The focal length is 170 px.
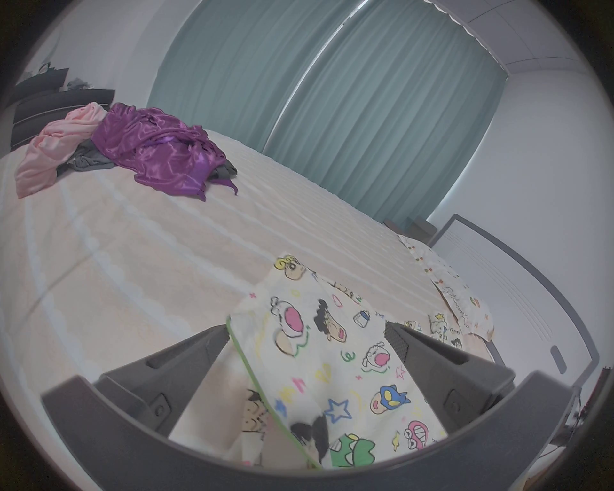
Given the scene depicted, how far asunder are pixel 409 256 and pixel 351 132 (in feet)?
3.44

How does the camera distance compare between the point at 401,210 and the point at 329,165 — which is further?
the point at 401,210

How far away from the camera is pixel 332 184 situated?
1.37 metres

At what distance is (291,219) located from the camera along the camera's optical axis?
1.315 feet

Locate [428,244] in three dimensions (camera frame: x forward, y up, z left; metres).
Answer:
(1.233, 0.009, -1.054)

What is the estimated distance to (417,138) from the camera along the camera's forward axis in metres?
1.10

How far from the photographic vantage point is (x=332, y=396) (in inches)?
4.89

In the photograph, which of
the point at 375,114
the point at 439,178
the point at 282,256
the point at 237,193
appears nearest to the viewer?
the point at 282,256

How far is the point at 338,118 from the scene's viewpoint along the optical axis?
1.11m

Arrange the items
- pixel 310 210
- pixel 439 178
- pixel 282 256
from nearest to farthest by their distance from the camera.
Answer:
pixel 282 256 < pixel 310 210 < pixel 439 178

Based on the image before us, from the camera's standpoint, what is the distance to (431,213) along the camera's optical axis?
139.0 cm

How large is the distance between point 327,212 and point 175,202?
1.715 ft

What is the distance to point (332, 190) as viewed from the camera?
139.5 cm

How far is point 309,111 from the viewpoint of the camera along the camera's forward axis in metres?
1.10

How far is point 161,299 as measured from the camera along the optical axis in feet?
0.39

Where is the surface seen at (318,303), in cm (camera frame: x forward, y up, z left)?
(20.3, -7.3, -1.6)

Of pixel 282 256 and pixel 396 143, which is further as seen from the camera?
pixel 396 143

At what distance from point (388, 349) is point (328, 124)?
146.2cm

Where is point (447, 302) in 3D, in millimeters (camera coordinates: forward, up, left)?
(544, -241, -595)

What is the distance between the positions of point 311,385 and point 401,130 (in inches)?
65.14

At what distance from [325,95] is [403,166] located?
2.881ft

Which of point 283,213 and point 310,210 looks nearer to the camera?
point 283,213

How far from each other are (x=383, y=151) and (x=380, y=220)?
2.078 ft
